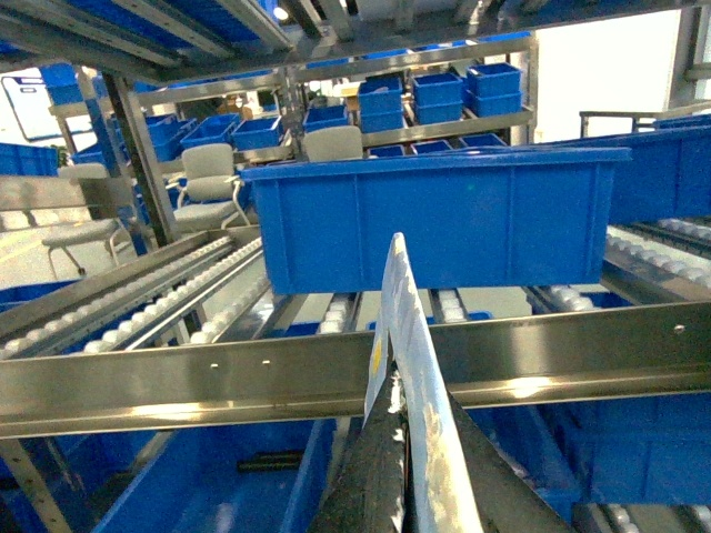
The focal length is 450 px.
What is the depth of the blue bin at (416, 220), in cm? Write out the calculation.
Actual span ≈ 44.6 cm
Edges: (261, 226), (607, 214)
Span in the image = sqrt((607 - 261)^2 + (226 - 214)^2) = 346 px
Distance = focal length * actual span / span in the image = 450 * 44.6 / 346 = 58.0 cm
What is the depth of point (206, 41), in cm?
100.8
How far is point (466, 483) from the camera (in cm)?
6.5
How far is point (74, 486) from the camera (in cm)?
87.2
